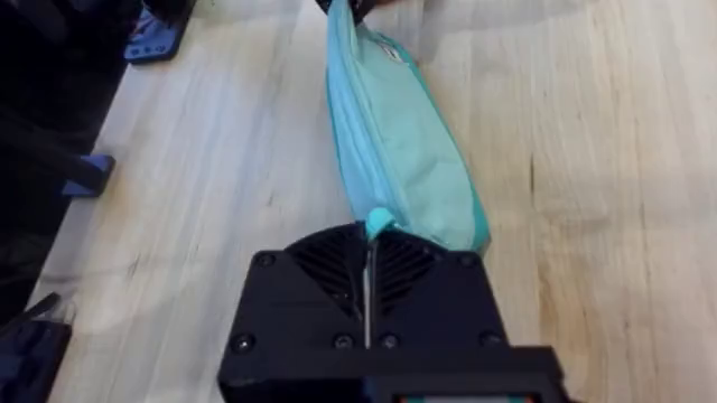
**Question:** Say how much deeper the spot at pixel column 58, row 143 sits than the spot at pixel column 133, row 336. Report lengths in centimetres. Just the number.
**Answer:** 5.3

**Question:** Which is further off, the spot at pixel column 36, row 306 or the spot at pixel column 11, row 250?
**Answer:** spot at pixel column 11, row 250

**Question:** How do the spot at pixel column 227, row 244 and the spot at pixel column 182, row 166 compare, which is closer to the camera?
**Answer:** spot at pixel column 227, row 244

